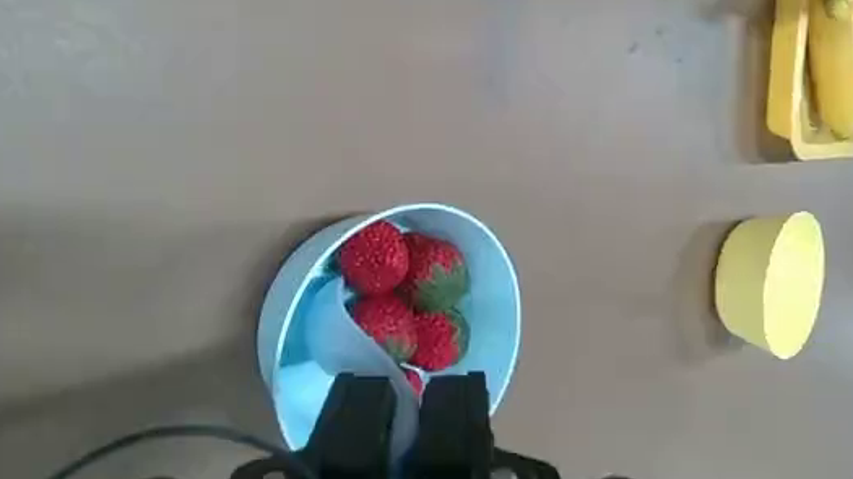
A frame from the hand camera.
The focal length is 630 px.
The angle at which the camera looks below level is 51 degrees.
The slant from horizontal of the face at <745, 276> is 74 degrees.
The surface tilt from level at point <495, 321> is 76 degrees.
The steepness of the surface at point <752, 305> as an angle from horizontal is 78 degrees.
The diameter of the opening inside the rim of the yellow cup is 0.11 m.
